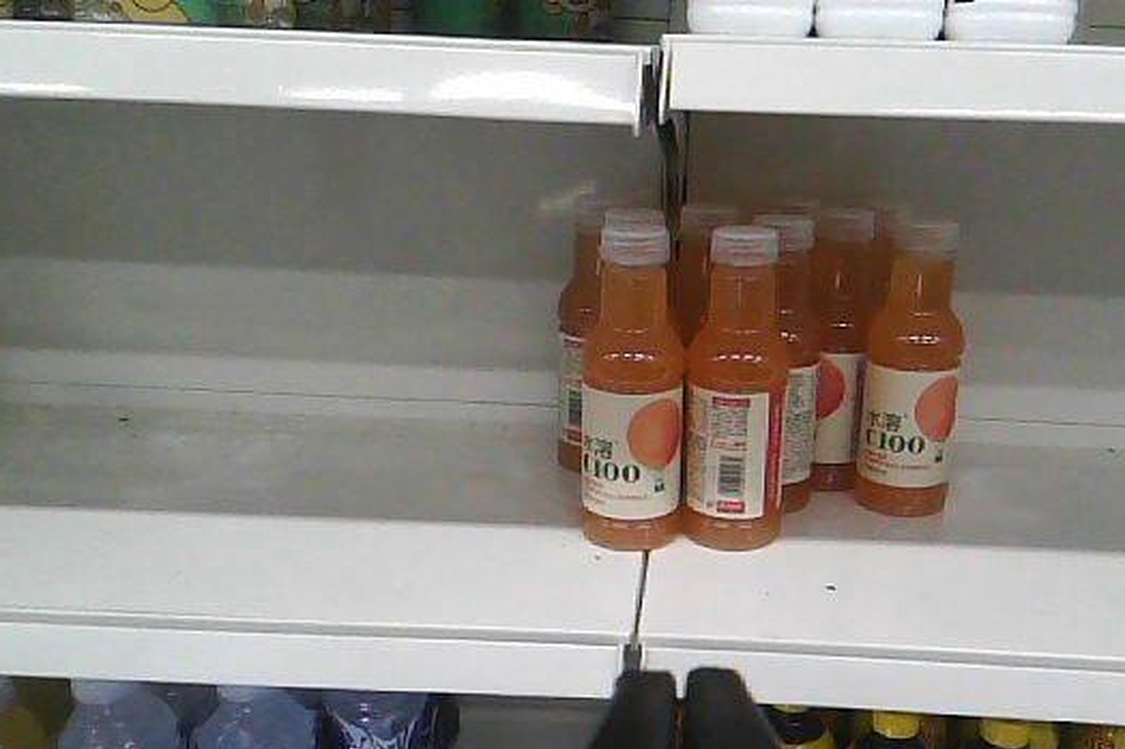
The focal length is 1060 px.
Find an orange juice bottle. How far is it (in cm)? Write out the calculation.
Position in the image: (737, 359)
Edge pixels: (734, 548), (739, 226)
Size in pixels = sqrt((739 - 734)^2 + (548 - 226)^2) = 322 px
Actual size ≈ 19.5 cm
Distance from the camera = focal length * actual size / size in pixels = 1060 * 19.5 / 322 = 64.2 cm
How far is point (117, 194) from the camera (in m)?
0.824
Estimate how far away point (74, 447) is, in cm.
78.9
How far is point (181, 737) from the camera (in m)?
0.705
